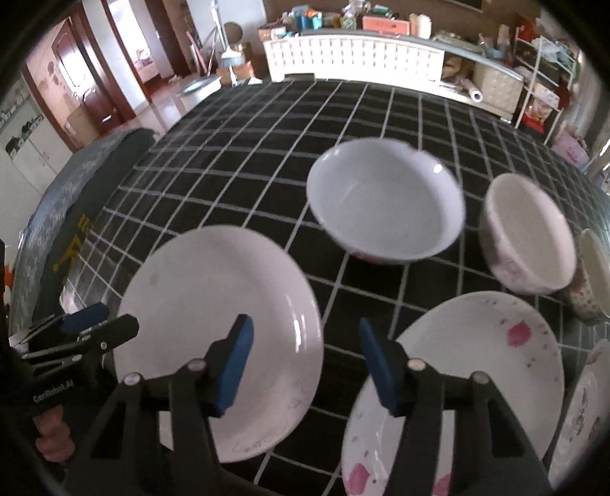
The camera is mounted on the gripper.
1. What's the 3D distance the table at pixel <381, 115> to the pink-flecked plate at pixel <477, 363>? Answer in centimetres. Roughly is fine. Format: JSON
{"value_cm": 33}
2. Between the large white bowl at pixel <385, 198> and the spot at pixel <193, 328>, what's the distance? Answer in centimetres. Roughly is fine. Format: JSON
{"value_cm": 19}
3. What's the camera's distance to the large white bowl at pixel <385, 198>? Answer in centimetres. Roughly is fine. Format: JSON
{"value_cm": 18}
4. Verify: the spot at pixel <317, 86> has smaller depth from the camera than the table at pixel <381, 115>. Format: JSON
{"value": false}
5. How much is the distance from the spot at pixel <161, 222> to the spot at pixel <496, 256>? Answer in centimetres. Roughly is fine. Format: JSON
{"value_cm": 34}
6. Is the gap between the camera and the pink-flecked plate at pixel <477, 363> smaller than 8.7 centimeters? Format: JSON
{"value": false}
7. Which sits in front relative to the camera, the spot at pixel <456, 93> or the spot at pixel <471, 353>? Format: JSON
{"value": "spot at pixel <471, 353>"}
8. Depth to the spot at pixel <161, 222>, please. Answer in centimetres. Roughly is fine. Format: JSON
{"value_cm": 24}
